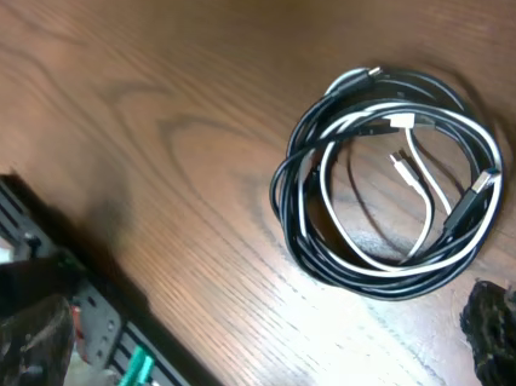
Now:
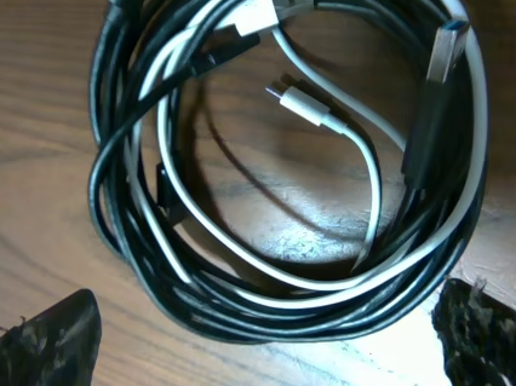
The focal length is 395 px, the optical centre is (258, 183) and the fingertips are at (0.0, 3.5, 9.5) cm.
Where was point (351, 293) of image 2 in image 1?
[392, 274]
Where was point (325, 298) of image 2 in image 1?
[377, 272]
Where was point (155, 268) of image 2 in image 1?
[290, 223]
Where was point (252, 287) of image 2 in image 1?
[336, 253]
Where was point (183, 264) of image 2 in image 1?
[306, 228]
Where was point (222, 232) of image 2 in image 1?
[337, 220]
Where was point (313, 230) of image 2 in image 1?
[381, 237]
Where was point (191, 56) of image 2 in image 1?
[360, 125]
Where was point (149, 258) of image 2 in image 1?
[291, 218]
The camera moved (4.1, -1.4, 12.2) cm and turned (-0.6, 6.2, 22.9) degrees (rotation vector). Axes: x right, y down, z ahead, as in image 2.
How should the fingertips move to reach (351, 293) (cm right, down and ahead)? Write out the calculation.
Same point in image 1: (392, 274)
Lens distortion: small
With the camera's turn undone = (392, 274) rotated by (0.6, -6.2, -22.9) degrees = (370, 218)
Disparity in y = 218 − 293 = -75 px
Pixels from centre = 218 − 183 = 35 px
Depth = (focal length × move down − pixels from centre × move ahead) / disparity = (395 × (-1.4) − 35 × 12.2) / (-75) = (-553 − 427) / (-75) = -980 / (-75) = 13.1 cm
Right of the camera = (x − centre x) × depth / focal length = (351 − 258) × 13.1 / 395 = 3.1 cm
Down from the camera = (y − centre y) × depth / focal length = (293 − 183) × 13.1 / 395 = 3.6 cm
From the fingertips = (right, down, depth) − fingertips = (3.1, 3.6, 13.1) − (0.0, 3.5, 9.5) = (3.1, 0.1, 3.6) cm
Between the fingers? no
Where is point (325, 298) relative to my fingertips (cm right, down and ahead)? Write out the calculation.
Same point in image 1: (377, 272)
Lens distortion: small
With the camera's turn undone = (377, 272) rotated by (0.6, -6.2, -22.9) degrees = (356, 222)
Disparity in y = 222 − 298 = -76 px
Pixels from centre = 222 − 183 = 39 px
Depth = (focal length × move down − pixels from centre × move ahead) / disparity = (395 × (-1.4) − 39 × 12.2) / (-76) = (-553 − 475.8) / (-76) = -1028.8 / (-76) = 13.5 cm
Right of the camera = (x − centre x) × depth / focal length = (325 − 258) × 13.5 / 395 = 2.3 cm
Down from the camera = (y − centre y) × depth / focal length = (298 − 183) × 13.5 / 395 = 3.9 cm
From the fingertips = (right, down, depth) − fingertips = (2.3, 3.9, 13.5) − (0.0, 3.5, 9.5) = (2.3, 0.4, 4.0) cm
Between the fingers? no
